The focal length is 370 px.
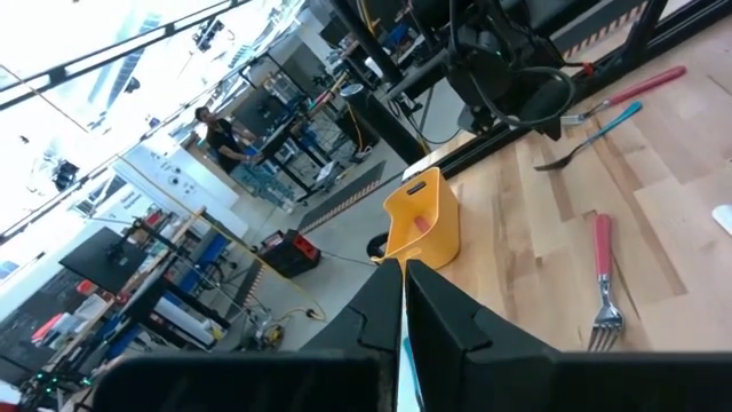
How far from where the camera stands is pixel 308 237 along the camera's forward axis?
4025 mm

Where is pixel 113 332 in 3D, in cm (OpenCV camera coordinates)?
(-197.1, 94.8, 282.8)

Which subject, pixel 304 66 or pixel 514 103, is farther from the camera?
pixel 304 66

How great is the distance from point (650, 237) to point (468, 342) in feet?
1.430

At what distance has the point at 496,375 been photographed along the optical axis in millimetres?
48

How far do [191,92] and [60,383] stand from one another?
3742 millimetres

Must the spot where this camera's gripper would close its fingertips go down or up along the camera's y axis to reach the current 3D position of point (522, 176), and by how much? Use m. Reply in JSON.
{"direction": "up", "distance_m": 0.075}

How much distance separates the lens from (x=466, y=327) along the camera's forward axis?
0.213ft

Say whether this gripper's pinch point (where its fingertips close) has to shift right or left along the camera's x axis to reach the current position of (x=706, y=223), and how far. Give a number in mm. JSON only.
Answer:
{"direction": "right", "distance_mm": 321}

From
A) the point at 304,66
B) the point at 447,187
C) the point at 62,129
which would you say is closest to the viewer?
the point at 447,187

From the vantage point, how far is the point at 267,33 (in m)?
5.154

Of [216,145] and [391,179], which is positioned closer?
[391,179]

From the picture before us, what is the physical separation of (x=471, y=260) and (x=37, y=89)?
3.208 meters

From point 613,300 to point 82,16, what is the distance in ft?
14.189

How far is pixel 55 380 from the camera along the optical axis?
90.92 inches

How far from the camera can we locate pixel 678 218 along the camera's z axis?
383mm

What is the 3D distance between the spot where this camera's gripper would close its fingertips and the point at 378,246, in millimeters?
674

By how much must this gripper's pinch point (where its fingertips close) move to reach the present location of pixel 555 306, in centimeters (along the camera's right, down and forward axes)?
(20.0, 9.0, 30.6)

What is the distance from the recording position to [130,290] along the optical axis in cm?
302.0

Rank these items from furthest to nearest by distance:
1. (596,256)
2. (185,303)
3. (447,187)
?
(185,303) > (447,187) > (596,256)

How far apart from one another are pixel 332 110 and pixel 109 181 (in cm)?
292.7

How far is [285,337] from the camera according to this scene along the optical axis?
110.97 inches

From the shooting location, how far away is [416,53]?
45.68 inches

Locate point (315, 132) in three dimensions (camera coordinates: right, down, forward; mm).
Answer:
(-792, -1129, 5421)

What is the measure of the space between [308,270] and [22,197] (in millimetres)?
3345

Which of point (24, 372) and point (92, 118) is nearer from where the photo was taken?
point (24, 372)

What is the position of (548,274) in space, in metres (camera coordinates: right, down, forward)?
(0.220, 0.079, 0.454)
